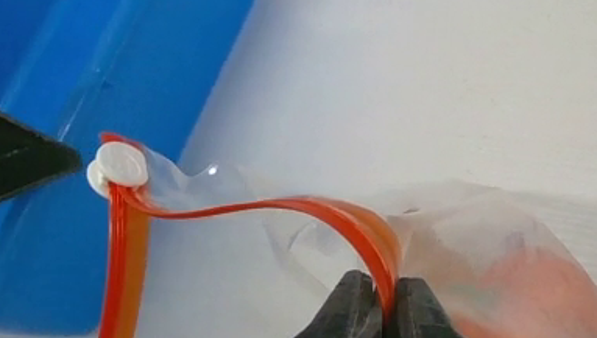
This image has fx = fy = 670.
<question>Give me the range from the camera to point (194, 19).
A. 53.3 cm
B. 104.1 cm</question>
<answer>A</answer>
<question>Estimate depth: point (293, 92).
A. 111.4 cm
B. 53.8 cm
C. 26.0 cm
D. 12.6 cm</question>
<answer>B</answer>
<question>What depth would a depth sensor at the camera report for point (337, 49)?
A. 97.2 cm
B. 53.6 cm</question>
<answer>B</answer>
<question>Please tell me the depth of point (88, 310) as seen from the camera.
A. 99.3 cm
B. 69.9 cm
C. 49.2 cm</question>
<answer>C</answer>
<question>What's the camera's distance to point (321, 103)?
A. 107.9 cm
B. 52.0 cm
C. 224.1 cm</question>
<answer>B</answer>
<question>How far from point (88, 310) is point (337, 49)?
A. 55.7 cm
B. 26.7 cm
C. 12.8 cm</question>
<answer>B</answer>
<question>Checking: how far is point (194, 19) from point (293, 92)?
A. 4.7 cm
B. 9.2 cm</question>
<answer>B</answer>
